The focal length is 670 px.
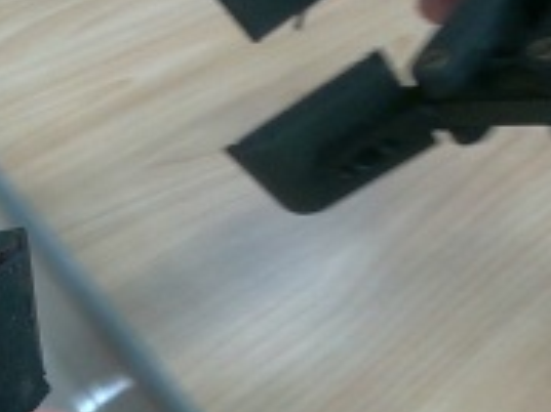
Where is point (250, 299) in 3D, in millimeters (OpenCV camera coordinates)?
(-11, 43, 301)

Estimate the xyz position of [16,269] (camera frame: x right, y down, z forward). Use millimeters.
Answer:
(-33, 8, 86)

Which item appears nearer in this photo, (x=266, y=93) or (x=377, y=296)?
(x=377, y=296)

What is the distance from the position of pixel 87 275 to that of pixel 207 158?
88mm

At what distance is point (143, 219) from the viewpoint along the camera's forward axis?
0.319 meters

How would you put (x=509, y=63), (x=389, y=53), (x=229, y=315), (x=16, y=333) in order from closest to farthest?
1. (x=16, y=333)
2. (x=509, y=63)
3. (x=229, y=315)
4. (x=389, y=53)

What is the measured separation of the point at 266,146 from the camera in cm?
13.7

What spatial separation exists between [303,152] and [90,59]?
27.4cm

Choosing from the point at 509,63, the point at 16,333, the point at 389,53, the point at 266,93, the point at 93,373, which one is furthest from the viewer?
the point at 389,53

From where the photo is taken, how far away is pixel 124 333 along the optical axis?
0.283 m

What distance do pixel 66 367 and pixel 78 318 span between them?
0.88 inches

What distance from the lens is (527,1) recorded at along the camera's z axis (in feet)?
0.406

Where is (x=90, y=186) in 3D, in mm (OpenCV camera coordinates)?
(-89, -9, 328)

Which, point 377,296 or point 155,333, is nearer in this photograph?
point 155,333

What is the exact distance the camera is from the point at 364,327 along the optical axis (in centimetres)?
29.9

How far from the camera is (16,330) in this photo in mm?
86

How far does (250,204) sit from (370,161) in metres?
0.196

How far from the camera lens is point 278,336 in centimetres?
29.1

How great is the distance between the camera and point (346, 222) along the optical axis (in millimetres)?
333

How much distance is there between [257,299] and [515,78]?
7.88 inches

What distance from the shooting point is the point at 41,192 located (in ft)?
1.056

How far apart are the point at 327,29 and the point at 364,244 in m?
0.160
